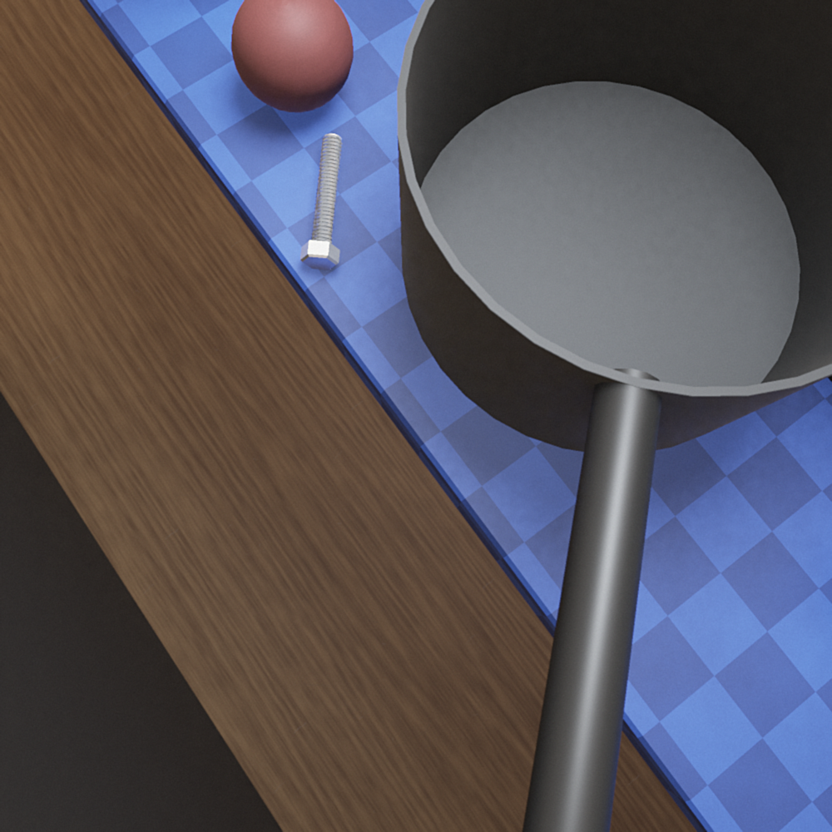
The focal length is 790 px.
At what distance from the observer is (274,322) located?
3.826 feet

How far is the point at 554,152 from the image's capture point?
0.389 metres

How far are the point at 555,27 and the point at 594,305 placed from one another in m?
0.126

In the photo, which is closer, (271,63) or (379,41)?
(271,63)

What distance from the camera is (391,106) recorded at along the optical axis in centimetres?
39.7

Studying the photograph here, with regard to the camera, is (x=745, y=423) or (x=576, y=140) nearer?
(x=745, y=423)

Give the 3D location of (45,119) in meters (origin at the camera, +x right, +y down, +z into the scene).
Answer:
(-0.578, -0.463, 1.232)

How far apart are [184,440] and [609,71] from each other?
34.24 inches

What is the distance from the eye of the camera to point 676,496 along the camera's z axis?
1.164ft

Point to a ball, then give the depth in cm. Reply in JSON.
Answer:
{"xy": [292, 52], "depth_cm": 34.5}

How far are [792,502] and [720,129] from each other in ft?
0.614

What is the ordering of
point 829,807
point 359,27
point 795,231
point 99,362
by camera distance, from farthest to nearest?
point 99,362
point 359,27
point 795,231
point 829,807

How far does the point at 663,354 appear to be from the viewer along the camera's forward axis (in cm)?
36.6

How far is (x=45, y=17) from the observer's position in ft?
4.181

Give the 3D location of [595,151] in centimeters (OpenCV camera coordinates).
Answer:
(8.8, -13.1, 38.9)

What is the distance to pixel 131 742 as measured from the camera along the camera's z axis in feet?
2.489

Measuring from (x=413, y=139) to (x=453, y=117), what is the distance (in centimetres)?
5.9

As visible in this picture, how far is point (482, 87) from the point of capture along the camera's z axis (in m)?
0.371
